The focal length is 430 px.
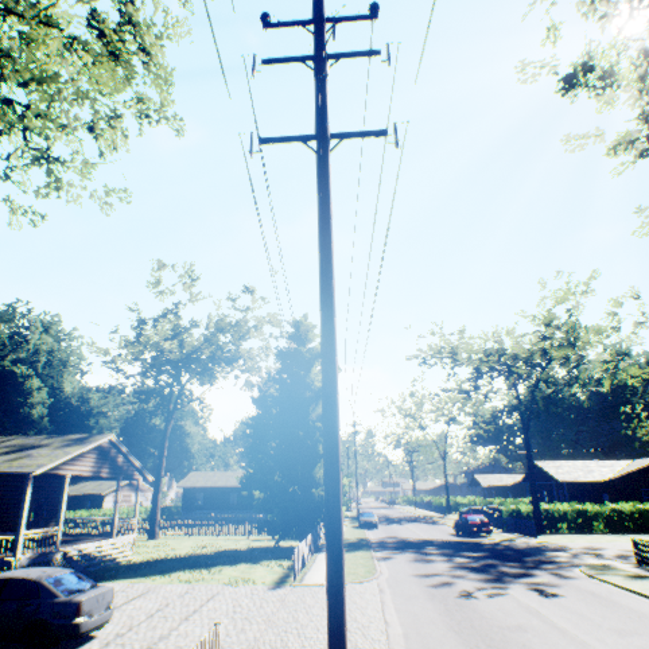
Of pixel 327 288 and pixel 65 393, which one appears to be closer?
pixel 327 288

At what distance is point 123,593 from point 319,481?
15.2 meters

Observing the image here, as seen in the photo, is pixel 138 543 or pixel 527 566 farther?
pixel 138 543

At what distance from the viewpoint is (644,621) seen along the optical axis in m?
12.0

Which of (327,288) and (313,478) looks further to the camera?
(313,478)

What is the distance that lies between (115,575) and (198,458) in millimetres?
60349

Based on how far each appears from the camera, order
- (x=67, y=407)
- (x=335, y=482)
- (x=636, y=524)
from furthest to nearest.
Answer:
1. (x=67, y=407)
2. (x=636, y=524)
3. (x=335, y=482)

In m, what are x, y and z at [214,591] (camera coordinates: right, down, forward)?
(-4.14, 10.05, 15.05)

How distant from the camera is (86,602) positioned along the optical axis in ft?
31.4

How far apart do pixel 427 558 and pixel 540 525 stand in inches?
717

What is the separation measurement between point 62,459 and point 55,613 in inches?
434

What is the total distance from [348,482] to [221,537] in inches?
543

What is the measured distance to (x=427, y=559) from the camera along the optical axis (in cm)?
2268

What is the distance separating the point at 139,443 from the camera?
2740 inches

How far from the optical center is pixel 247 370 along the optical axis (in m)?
33.4

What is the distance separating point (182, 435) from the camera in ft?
241

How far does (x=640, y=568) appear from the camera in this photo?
1955cm

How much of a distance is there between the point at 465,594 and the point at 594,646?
5529mm

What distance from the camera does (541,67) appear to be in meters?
15.8

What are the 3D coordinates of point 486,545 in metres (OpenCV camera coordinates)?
(10.70, 14.89, 28.20)

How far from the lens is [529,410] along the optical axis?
37175mm

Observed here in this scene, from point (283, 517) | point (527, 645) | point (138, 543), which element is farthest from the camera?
point (138, 543)

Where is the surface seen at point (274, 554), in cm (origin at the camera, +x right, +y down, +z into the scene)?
(-310, 1388, 2458)
